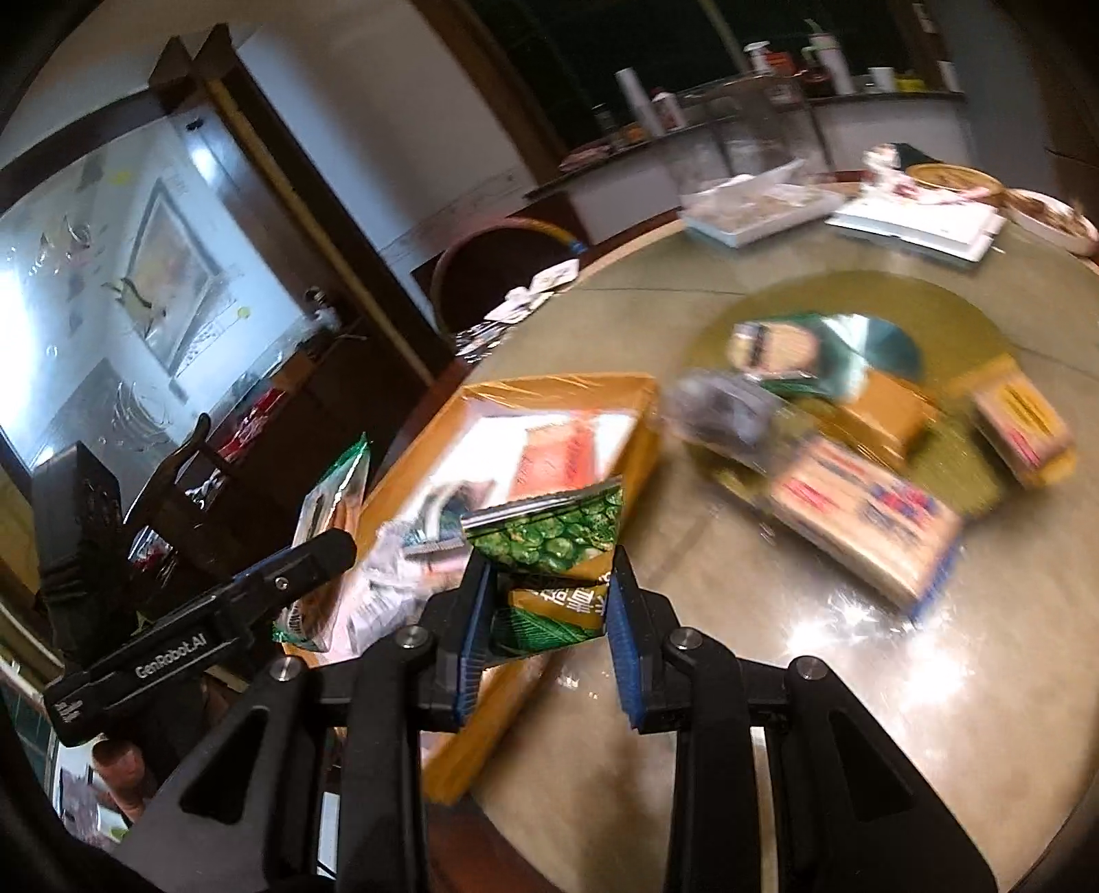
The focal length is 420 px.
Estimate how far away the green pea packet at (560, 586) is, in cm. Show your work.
Physical size ~ 4.2 cm
Edges: (540, 496), (574, 643)
Size in the image = sqrt((574 - 540)**2 + (643 - 496)**2) = 151 px
Depth = focal length * physical size / size in the image = 420 * 4.2 / 151 = 11.7 cm
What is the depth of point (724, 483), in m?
0.267
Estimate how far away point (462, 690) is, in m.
0.065
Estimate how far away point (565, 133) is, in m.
1.286
